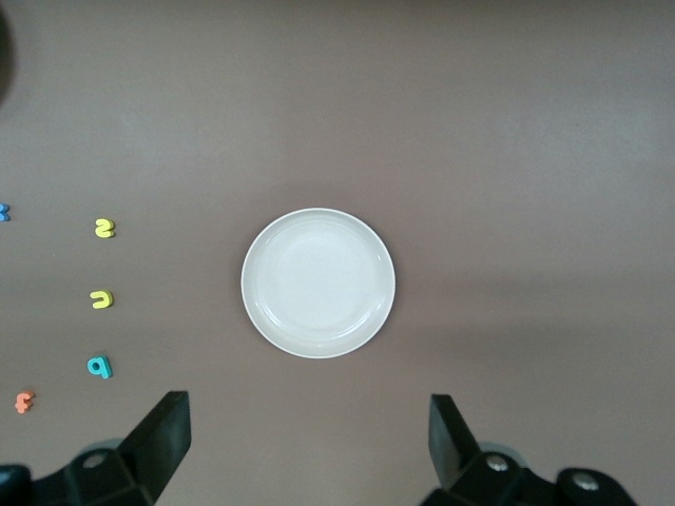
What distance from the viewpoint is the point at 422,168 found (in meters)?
0.527

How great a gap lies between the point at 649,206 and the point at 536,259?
6.33 inches

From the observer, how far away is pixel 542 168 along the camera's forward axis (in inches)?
20.67

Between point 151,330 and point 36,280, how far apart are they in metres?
0.170

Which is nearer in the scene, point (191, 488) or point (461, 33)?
point (461, 33)

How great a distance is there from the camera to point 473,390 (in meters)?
0.568

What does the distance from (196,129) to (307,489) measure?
0.529 m

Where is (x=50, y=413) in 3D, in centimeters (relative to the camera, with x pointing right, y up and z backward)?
(-41.8, -23.0, -58.3)

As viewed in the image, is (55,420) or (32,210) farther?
(55,420)

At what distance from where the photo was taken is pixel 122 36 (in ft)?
1.667

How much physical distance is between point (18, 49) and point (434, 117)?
533 mm

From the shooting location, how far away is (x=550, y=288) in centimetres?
54.7

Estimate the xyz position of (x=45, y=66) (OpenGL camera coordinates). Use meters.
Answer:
(-0.375, 0.239, -0.515)

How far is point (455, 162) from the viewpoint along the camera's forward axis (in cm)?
52.5

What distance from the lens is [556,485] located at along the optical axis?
0.326 feet

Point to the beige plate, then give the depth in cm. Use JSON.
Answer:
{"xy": [317, 283], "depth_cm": 54.5}

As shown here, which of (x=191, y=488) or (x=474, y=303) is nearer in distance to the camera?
(x=474, y=303)

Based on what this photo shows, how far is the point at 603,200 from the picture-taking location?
1.740 ft
